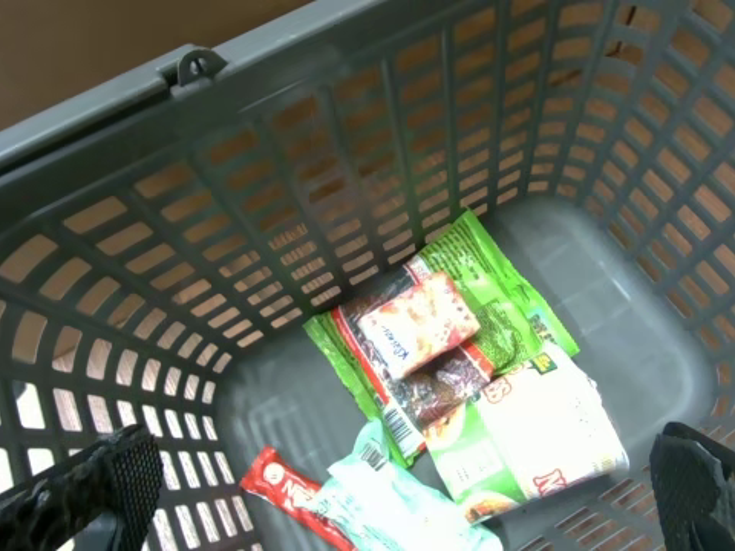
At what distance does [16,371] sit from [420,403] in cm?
24.0

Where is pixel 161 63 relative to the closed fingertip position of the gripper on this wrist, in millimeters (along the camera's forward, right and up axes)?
(116, -91, 121)

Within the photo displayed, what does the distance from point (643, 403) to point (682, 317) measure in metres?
0.073

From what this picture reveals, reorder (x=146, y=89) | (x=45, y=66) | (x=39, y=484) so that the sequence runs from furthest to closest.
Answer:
(x=45, y=66) → (x=146, y=89) → (x=39, y=484)

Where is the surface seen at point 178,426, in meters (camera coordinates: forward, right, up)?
(0.347, -0.127, -0.102)

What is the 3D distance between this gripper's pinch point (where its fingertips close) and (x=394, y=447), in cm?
28.7

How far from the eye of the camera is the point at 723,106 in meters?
0.253

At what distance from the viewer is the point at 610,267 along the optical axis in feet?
1.331

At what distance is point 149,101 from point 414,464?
0.293 meters

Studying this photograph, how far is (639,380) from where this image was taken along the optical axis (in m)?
0.368

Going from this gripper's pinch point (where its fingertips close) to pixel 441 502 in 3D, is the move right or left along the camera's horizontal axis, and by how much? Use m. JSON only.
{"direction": "right", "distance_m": 0.044}

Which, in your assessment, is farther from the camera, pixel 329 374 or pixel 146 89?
pixel 329 374

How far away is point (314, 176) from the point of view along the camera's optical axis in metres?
0.296

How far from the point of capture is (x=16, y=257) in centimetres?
23.9

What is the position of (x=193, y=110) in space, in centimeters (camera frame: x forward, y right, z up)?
(22.3, -7.5, 7.2)

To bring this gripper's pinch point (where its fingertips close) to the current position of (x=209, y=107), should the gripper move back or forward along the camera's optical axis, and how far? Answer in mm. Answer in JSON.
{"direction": "forward", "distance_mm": 130}

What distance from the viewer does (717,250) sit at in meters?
0.305

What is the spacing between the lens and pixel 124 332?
1.018 feet

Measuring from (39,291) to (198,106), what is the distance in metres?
0.124

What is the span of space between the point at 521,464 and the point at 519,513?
3.08 inches

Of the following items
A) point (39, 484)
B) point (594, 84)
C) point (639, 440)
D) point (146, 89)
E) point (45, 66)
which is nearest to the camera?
point (39, 484)

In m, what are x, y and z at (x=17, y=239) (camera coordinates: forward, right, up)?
(0.232, -0.154, 0.016)

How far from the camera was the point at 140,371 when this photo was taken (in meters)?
0.326

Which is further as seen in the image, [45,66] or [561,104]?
[561,104]

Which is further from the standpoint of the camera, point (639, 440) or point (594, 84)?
point (639, 440)

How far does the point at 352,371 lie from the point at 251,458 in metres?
0.101

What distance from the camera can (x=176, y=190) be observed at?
0.257m
